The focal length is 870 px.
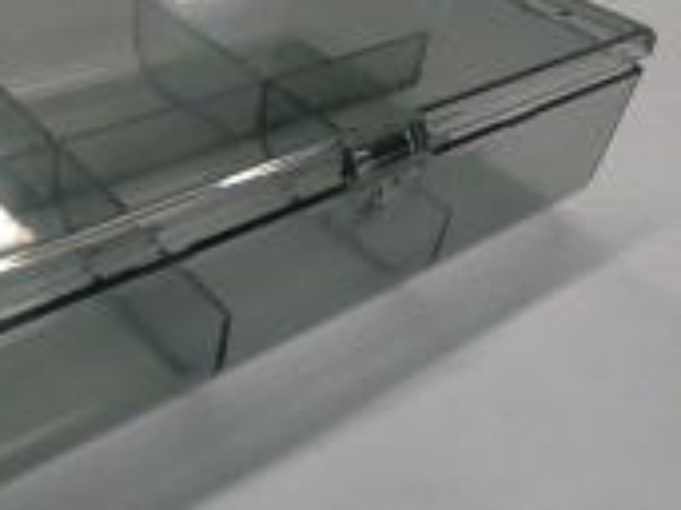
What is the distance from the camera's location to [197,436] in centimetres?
15.7

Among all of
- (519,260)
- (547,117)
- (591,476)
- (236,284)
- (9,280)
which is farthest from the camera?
(519,260)

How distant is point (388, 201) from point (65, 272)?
0.220ft

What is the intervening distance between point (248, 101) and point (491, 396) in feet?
0.313

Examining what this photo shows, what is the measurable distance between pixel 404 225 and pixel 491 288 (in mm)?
39

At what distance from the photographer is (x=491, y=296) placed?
205 mm

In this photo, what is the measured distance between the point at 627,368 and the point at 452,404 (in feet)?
0.140

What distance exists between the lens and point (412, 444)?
166 mm

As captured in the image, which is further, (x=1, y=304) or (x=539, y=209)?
(x=539, y=209)

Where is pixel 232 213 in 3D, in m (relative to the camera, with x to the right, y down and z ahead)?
(-0.017, -0.007, 0.136)

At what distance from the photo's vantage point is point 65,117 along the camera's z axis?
0.227 m

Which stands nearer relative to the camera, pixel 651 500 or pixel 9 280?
pixel 9 280

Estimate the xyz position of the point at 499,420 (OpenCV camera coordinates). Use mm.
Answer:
(30, 32, 175)

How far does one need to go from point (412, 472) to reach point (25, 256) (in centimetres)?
8.2

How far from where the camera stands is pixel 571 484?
0.166 m

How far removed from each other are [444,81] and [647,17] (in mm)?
149

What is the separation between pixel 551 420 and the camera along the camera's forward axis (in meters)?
0.178

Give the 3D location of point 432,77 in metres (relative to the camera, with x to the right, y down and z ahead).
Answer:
(0.024, -0.049, 0.245)

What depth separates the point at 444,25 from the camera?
23.9cm

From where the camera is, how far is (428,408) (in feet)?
0.570

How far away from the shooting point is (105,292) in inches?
4.94

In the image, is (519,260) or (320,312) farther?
(519,260)

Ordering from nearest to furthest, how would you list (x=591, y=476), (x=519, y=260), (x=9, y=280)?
(x=9, y=280), (x=591, y=476), (x=519, y=260)
